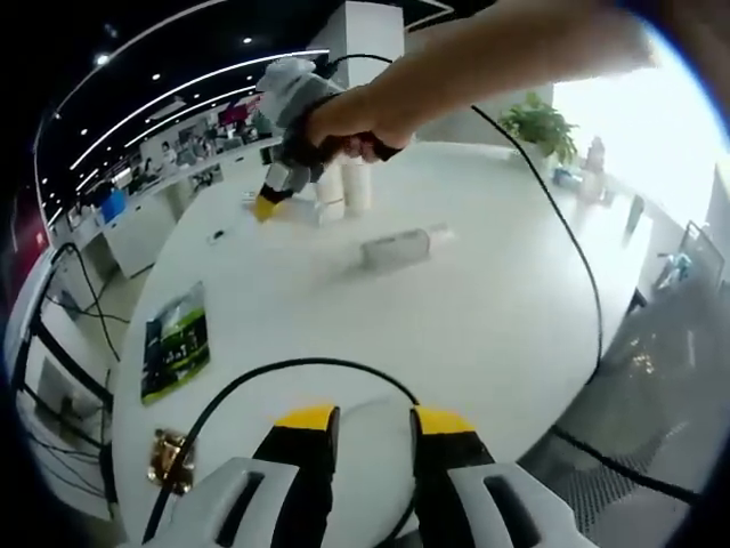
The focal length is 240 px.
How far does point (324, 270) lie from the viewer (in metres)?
0.289

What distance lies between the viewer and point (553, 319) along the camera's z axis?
0.710 feet

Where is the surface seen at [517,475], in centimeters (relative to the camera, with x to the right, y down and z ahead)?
(4.2, 5.3, 4.8)

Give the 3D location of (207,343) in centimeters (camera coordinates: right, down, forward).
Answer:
(-18.1, 4.9, 21.0)

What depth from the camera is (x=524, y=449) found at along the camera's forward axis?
130mm

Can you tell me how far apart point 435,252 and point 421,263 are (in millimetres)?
31

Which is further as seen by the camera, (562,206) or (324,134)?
(562,206)

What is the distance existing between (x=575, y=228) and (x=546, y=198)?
0.188 m

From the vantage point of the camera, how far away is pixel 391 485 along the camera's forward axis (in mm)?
125

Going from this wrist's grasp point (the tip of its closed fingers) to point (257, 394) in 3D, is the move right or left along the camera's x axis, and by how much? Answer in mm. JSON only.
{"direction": "left", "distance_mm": 97}

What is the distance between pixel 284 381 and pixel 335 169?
30.4 cm

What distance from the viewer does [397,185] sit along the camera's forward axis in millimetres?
507

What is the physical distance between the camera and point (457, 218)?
14.96 inches

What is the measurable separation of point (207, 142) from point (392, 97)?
5.478m

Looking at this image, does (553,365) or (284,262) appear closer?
(553,365)

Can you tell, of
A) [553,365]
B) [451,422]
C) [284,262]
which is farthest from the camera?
[284,262]

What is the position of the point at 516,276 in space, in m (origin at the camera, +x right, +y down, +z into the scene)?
(0.177, -0.026, 0.268)

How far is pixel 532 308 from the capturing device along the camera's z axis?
0.754 ft

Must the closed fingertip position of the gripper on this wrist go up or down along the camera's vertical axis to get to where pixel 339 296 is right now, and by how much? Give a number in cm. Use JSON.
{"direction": "up", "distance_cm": 5.2}

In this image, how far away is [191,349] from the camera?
0.202m

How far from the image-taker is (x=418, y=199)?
445 mm

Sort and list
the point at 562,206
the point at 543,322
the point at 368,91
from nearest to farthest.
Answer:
the point at 368,91 → the point at 543,322 → the point at 562,206

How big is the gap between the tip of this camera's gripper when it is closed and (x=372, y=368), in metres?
0.069

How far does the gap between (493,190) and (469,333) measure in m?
0.471

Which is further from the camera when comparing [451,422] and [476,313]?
[476,313]

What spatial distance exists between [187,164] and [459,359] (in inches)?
206.03

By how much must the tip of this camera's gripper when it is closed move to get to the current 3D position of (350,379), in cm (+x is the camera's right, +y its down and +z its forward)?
(-1.8, 1.5, 6.1)
